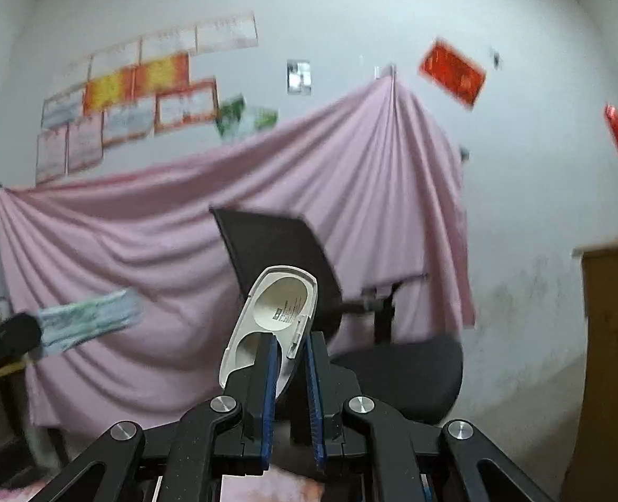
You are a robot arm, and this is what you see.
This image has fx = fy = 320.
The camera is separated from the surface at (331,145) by one thousand one hundred seventy-nine millimetres.
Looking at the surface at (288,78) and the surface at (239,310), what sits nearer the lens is the surface at (239,310).
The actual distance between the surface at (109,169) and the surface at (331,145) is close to eight hundred ninety-nine millimetres.
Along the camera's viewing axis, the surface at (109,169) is one thousand one hundred seven millimetres out.
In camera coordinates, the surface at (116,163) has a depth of one thousand one hundred twelve millimetres.
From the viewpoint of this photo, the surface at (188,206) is one thousand eighty-four millimetres away.
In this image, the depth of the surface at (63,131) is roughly one thousand ninety-nine millimetres.
